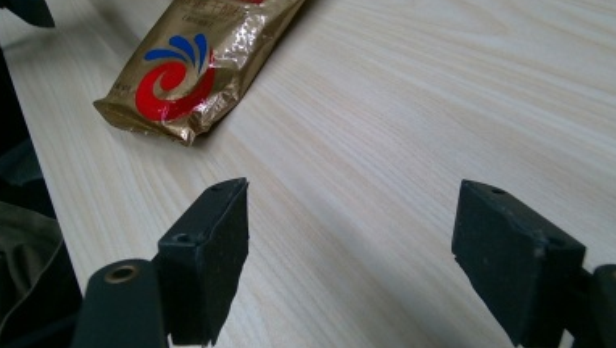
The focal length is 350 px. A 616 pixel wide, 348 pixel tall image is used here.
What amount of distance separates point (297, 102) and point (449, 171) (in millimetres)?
88

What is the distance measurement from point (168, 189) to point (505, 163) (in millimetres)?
161

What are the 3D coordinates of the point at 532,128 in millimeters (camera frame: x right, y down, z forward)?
(92, -19, 139)

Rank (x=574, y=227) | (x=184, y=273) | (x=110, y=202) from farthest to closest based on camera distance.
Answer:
(x=110, y=202) > (x=574, y=227) > (x=184, y=273)

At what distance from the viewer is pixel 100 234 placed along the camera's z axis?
0.187 m

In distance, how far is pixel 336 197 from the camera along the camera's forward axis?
0.501 ft

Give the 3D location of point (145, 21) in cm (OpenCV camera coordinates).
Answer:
(-13.4, -12.6, 29.3)

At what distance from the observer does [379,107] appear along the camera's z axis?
170 millimetres

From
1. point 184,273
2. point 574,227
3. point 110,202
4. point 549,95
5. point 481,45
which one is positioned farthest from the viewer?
point 110,202

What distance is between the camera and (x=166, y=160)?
199 mm

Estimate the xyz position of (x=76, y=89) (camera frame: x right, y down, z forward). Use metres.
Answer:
(-0.177, -0.065, 0.272)

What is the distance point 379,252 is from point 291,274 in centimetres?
3.7

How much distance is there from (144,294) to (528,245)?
0.071 meters

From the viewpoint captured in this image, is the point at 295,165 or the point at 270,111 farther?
the point at 270,111

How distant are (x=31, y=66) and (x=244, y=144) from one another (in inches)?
10.27

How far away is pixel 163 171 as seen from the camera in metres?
0.196

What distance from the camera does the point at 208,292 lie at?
0.070 m

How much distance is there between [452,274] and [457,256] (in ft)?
0.081

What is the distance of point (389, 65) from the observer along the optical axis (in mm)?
182

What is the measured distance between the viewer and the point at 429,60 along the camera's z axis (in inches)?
6.88

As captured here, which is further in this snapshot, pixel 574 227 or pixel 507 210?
pixel 574 227

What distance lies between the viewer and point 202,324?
0.227ft
